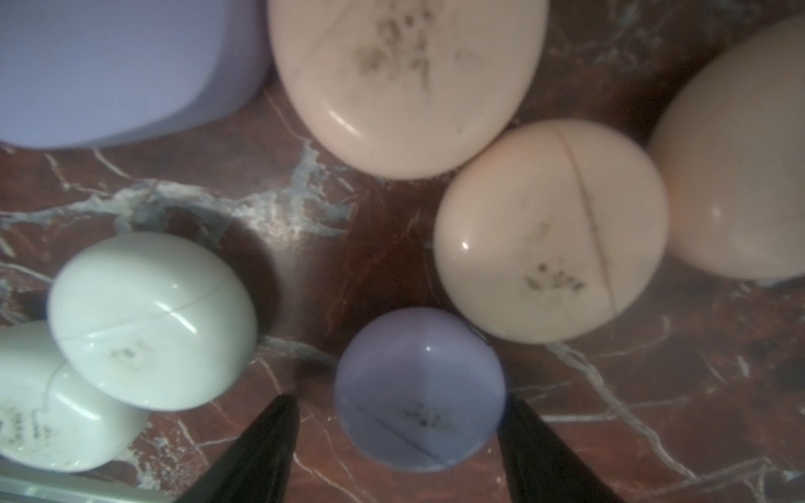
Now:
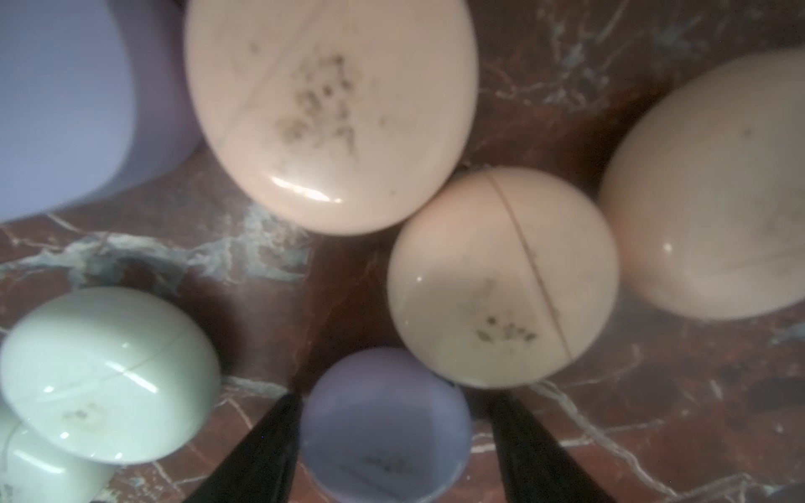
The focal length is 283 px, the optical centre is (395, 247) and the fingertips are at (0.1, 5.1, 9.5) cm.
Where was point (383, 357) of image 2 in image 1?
[421, 314]
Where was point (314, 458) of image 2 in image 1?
[350, 410]
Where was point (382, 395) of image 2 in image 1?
[422, 347]
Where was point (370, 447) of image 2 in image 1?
[408, 399]
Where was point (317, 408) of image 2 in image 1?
[354, 362]
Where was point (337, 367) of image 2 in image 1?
[374, 324]
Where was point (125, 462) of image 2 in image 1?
[159, 409]
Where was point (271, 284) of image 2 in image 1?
[312, 239]
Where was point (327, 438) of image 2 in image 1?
[365, 390]
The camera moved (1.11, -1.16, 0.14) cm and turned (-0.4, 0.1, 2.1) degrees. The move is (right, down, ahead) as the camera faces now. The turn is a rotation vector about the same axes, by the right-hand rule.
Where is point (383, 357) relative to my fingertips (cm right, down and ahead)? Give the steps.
In image 1: (421, 314)
Lens distortion: small
Corrected for the turn = (421, 314) rotated by (0.4, -0.1, -2.1) degrees = (423, 311)
Disparity in y = 311 - 357 = -46 px
Pixels from centre = 311 - 247 = 64 px
Depth = (focal length · move down - pixels from centre · move ahead) / disparity = (283 · (-1.16) - 64 · 0.14) / (-46) = (-328.28 - 8.96) / (-46) = -337.24 / (-46) = 7.3 cm
Right of the camera = (x - centre x) · depth / focal length = (383 - 395) · 7.3 / 283 = -0.3 cm
Down from the camera = (y - centre y) · depth / focal length = (357 - 247) · 7.3 / 283 = 2.8 cm
Offset = (right, down, depth) - fingertips = (-0.3, 2.8, 7.3) - (0.1, 5.1, 9.5) = (-0.4, -2.3, -2.2) cm
Would closing now pinch that exact spot? no
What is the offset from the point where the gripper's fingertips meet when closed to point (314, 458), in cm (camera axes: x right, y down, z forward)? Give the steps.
In image 1: (350, 410)
Lens distortion: small
Corrected for the turn = (350, 410) rotated by (0.4, -0.1, -2.1) degrees = (356, 409)
Disparity in y = 409 - 458 = -49 px
Pixels from centre = 409 - 247 = 162 px
Depth = (focal length · move down - pixels from centre · move ahead) / disparity = (283 · (-1.16) - 162 · 0.14) / (-49) = (-328.28 - 22.68) / (-49) = -350.96 / (-49) = 7.2 cm
Right of the camera ≈ -2.1 cm
Down from the camera ≈ 5.0 cm
Offset = (right, down, depth) - fingertips = (-2.1, 5.0, 7.2) - (0.1, 5.1, 9.5) = (-2.2, -0.1, -2.3) cm
Would closing now pinch that exact spot? maybe
